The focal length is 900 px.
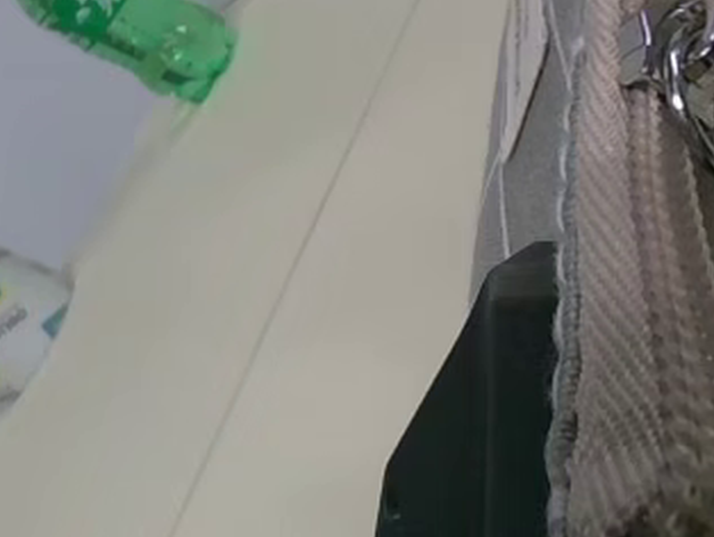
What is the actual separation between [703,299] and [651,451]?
1.2 cm

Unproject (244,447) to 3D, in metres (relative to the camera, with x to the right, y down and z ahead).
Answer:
(-0.033, 0.054, 0.287)

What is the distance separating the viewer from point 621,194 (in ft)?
0.214

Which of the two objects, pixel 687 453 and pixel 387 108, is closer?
pixel 687 453

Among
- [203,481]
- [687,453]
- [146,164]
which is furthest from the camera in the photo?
[146,164]

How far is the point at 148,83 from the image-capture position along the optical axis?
0.542 m

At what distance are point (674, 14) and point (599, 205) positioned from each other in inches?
0.74

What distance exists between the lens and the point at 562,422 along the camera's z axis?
0.063 m

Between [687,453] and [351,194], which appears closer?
[687,453]

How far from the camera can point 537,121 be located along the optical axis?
0.110 m

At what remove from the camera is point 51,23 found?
0.514 m

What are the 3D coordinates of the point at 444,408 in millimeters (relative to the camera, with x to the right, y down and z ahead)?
(7, 11, 69)

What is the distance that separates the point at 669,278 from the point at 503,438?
0.016 m

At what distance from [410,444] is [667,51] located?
0.121 ft

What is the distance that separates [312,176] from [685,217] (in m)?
0.288

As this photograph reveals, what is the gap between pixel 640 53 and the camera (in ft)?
0.230

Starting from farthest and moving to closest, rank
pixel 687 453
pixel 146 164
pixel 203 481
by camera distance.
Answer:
pixel 146 164 → pixel 203 481 → pixel 687 453

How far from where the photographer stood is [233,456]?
29.2 cm

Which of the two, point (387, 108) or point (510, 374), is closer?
point (510, 374)

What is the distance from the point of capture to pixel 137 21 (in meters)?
0.518

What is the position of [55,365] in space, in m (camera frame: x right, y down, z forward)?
(-0.164, 0.052, 0.533)

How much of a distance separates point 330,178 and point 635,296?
0.899ft

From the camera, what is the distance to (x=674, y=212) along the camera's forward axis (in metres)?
0.063
